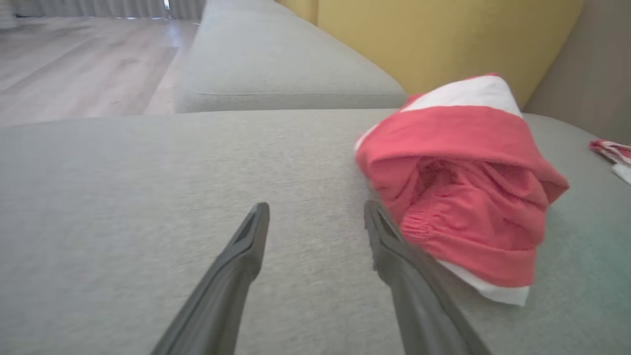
Determine the distance from the point at (x=388, y=56) to the point at (x=226, y=151). In cm, please. Format: JSON
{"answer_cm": 70.1}
what is distance of the point at (x=388, y=56) to the camera
In cm, please. Format: JSON
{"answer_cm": 74.7}
What distance separates the point at (x=483, y=85) from the camera, in cm? Format: JSON
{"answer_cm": 16.6}
Is the point at (x=461, y=115) less than 30 cm away from where the picture was taken? Format: JSON
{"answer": true}
what is distance between the point at (x=461, y=115) and the point at (x=483, y=85)
In cm, please. Format: JSON
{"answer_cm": 3.7}
Find out if the point at (x=287, y=45) is farther than 30 cm from the camera
Format: JSON
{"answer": true}
I need to know which is nearer the camera, the point at (x=156, y=300) or the point at (x=226, y=151). Format: JSON
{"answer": "point at (x=156, y=300)"}
How far does the point at (x=171, y=222) lie from the point of view of this shot, in cm? Format: JSON
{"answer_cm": 17.5}
